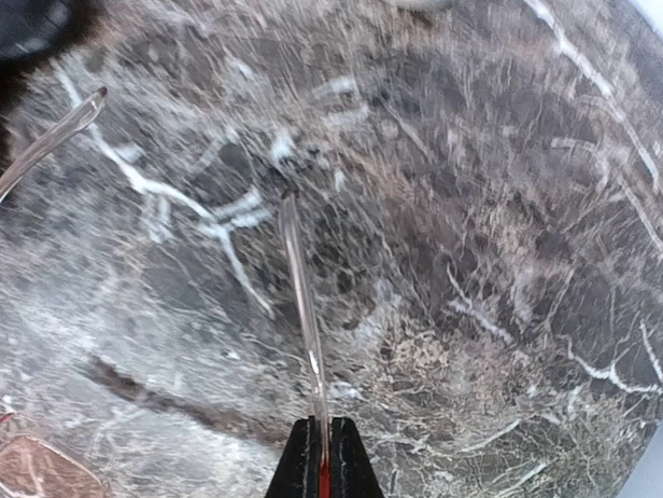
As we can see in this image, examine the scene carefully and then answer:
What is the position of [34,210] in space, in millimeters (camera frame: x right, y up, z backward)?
(-153, 20, -147)

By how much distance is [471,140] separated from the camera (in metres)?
0.182

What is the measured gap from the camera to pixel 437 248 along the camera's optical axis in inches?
7.05

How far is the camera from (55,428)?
148 millimetres

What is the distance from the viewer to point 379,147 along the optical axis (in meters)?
0.174

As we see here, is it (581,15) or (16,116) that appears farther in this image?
(581,15)

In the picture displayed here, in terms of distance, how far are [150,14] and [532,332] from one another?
27.8 cm

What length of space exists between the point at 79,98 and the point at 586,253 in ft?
1.006

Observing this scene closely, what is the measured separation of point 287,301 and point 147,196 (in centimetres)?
8.3

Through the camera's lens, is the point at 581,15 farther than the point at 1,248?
Yes

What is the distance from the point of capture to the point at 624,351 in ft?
0.671

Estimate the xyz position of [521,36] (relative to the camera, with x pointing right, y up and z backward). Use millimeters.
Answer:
(123, 136, -188)

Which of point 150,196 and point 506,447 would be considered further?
point 506,447

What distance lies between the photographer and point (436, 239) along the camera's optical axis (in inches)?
7.04

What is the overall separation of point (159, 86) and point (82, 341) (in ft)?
0.437

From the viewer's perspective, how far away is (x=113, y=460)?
6.06 inches

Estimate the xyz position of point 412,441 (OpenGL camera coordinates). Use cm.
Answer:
(4.4, -10.4, -17.9)

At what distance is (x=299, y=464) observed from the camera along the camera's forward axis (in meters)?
0.070

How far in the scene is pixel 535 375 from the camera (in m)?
0.190

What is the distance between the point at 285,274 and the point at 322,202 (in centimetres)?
3.7

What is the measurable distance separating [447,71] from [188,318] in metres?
0.184
